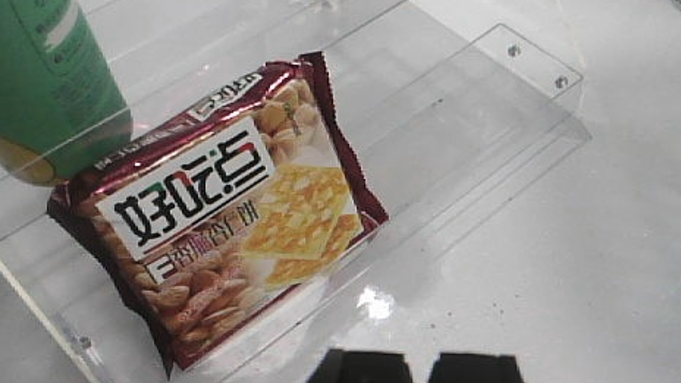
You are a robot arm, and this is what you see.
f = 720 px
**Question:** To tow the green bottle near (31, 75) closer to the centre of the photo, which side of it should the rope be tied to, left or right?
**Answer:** right

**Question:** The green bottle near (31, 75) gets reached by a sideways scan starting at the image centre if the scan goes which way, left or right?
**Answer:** left

